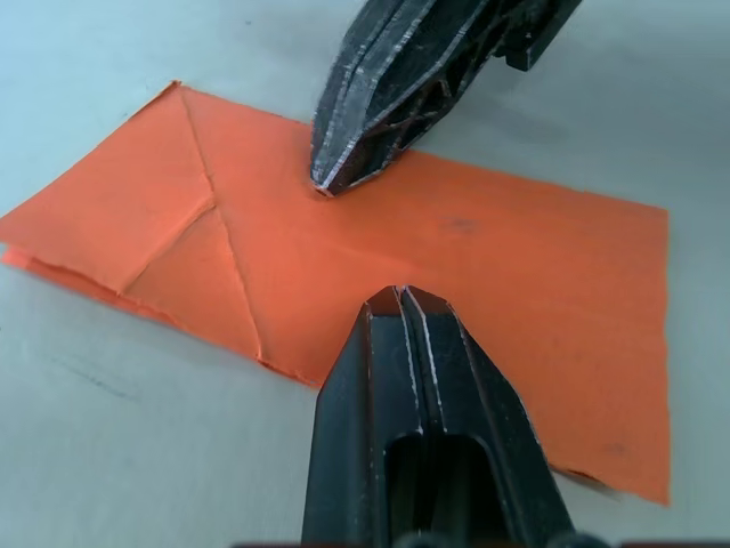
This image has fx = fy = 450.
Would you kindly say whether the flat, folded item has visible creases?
Yes, it does.
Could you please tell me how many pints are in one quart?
Two pints
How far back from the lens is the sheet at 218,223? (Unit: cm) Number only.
10.9
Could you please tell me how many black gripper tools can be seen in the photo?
Two
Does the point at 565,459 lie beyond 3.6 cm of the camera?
Yes
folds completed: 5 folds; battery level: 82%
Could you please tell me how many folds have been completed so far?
5 folds have been completed so far.
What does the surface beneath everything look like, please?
A plain, pale grey surface
